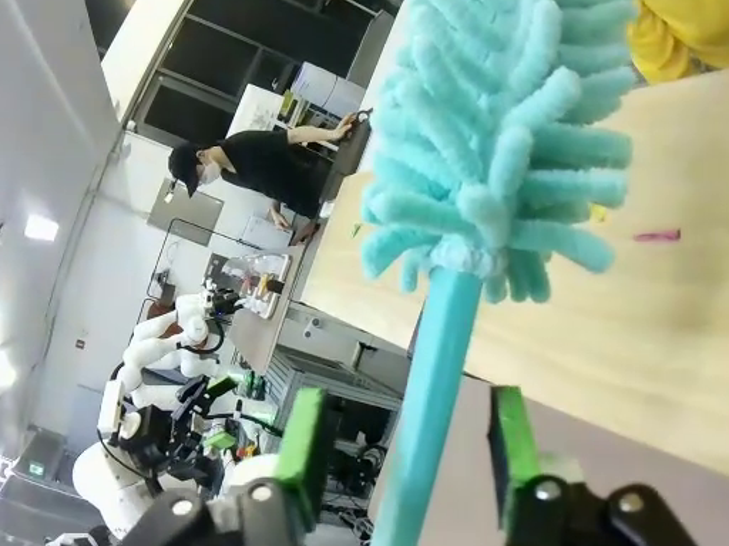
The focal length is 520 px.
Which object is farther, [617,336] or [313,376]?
[313,376]

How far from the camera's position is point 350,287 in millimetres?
588

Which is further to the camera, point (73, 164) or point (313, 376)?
point (73, 164)

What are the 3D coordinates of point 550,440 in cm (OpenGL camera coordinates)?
(26.1, -23.6, -66.6)

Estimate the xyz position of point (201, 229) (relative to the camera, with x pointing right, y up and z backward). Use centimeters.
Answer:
(-185.4, 49.6, -563.8)

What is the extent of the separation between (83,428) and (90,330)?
1167 mm

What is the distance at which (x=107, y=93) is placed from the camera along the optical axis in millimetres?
4206

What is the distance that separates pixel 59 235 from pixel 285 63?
10.141 ft

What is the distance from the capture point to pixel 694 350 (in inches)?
7.60

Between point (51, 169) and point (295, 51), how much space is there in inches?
122.55

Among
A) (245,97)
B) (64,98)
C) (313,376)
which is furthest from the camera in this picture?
(245,97)

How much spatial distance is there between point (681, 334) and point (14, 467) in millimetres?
5893

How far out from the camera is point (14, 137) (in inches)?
105.16

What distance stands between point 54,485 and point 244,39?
17.370 feet

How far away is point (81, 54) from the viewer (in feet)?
10.54

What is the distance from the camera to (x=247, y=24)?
530.5 centimetres

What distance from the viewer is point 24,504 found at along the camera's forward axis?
3759mm

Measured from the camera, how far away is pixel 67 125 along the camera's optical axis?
11.602 ft

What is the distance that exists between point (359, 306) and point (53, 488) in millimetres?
5415

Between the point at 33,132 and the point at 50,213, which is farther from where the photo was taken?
the point at 50,213

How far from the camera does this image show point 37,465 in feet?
14.80

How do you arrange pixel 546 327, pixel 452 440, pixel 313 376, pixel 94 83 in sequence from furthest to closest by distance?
pixel 94 83, pixel 313 376, pixel 452 440, pixel 546 327

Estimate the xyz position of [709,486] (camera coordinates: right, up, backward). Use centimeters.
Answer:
(36.6, -22.8, -42.5)
